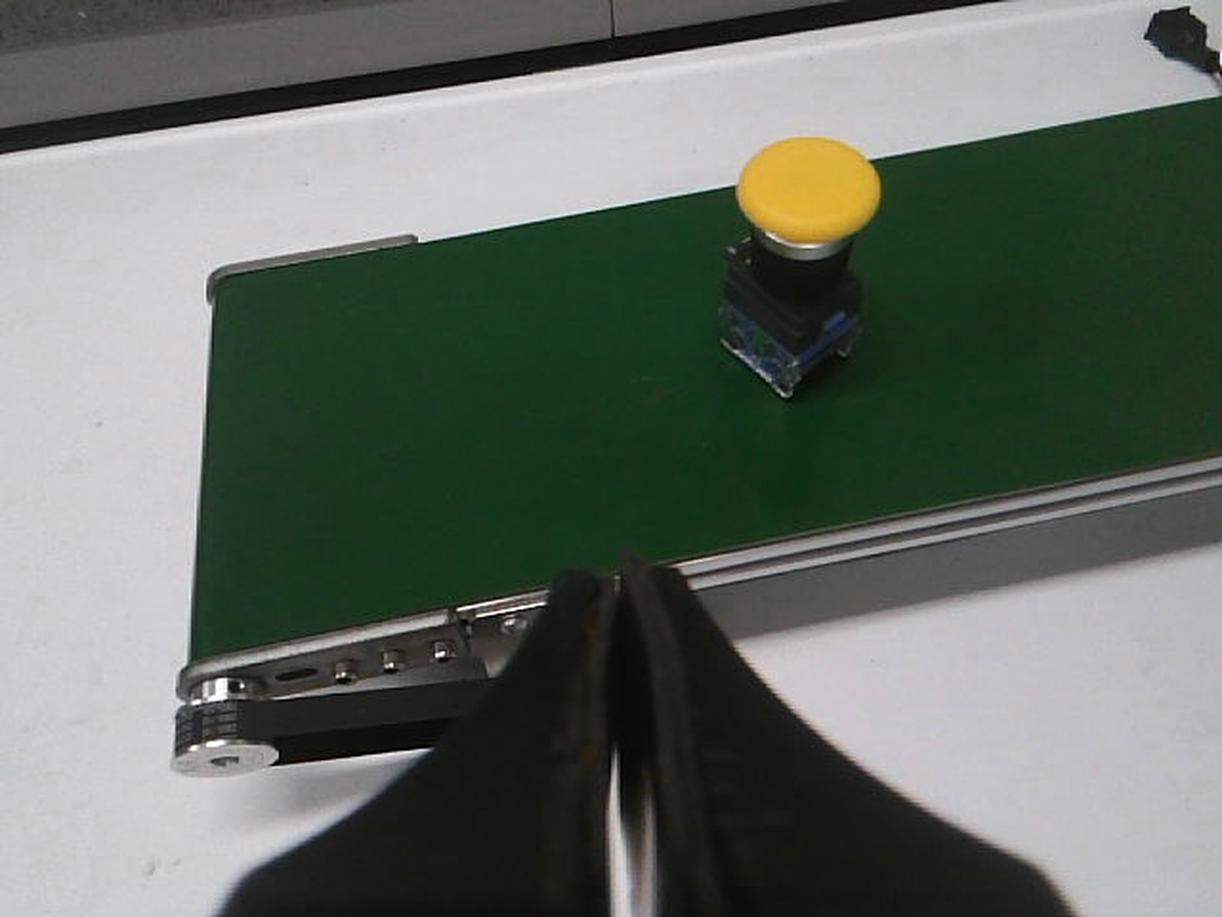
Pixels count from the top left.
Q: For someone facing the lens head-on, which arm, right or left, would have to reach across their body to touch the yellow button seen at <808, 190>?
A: Right
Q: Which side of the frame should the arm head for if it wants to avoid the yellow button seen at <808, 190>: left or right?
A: Left
